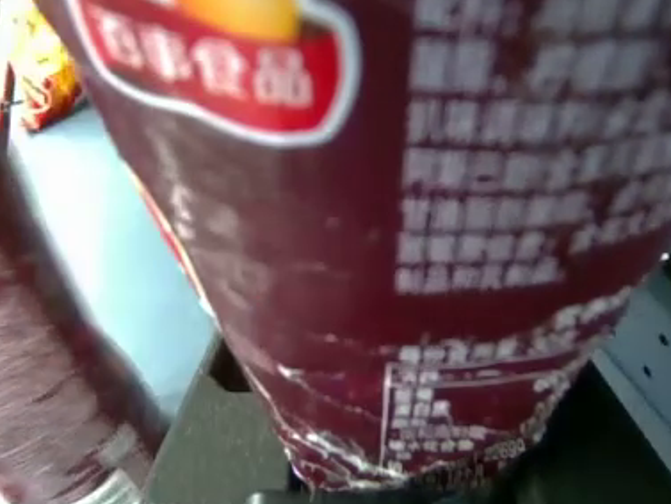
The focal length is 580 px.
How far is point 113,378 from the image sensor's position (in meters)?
0.192

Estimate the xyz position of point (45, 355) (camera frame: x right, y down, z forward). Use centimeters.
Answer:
(-7.8, 2.8, 15.6)

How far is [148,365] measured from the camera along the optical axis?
0.976 feet

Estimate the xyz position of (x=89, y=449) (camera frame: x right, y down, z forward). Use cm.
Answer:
(-8.0, 6.5, 19.0)

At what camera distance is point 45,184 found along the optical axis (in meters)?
0.410

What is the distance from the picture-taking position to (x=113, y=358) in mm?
193

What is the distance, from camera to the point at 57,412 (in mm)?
170

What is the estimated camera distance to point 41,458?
176 mm

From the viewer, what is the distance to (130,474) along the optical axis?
8.44 inches

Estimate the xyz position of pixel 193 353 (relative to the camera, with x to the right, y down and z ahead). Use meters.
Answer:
(-0.073, 0.052, 0.300)

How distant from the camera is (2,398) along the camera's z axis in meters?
0.152

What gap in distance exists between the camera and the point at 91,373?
0.587ft
